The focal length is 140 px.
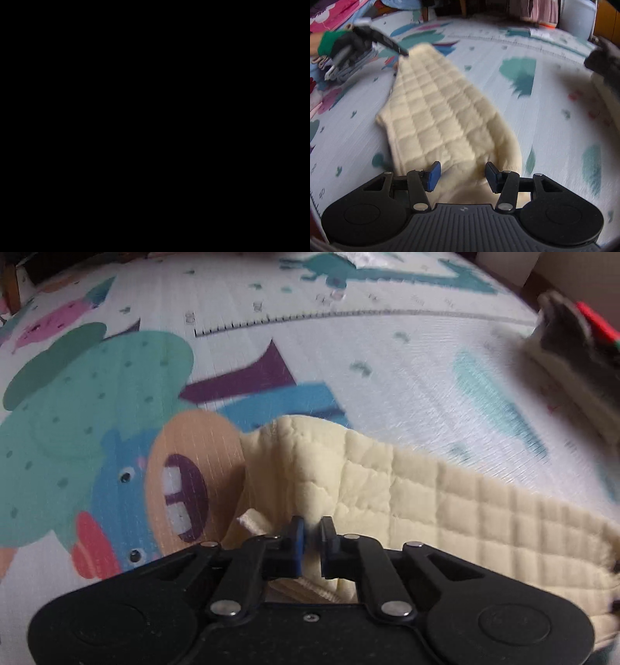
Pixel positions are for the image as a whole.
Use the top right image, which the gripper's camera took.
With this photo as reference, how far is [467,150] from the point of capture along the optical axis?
0.160 m

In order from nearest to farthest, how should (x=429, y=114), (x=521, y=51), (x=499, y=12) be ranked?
(x=429, y=114), (x=521, y=51), (x=499, y=12)

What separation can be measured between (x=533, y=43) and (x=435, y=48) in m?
0.384

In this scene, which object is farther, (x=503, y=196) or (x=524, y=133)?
(x=524, y=133)

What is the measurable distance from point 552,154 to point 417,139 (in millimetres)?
196

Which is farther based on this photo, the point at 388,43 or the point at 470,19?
the point at 470,19

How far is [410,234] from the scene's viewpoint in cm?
4.1

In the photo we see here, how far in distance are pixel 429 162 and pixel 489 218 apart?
4.42 inches

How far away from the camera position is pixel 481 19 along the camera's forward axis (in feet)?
2.482

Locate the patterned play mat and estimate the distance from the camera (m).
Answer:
(542, 120), 0.228 m

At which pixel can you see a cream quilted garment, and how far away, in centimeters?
(444, 118), 19.4 centimeters

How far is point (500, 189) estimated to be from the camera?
0.300 ft

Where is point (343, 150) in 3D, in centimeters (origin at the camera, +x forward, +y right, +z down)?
(23.1, -25.6, 4.4)

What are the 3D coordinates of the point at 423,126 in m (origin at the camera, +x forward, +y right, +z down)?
(0.188, -0.052, -0.005)

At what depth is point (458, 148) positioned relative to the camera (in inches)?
6.41

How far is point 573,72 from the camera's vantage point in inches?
12.59

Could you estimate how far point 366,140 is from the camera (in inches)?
9.48

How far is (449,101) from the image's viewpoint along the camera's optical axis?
0.214 meters

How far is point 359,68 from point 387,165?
1.892ft
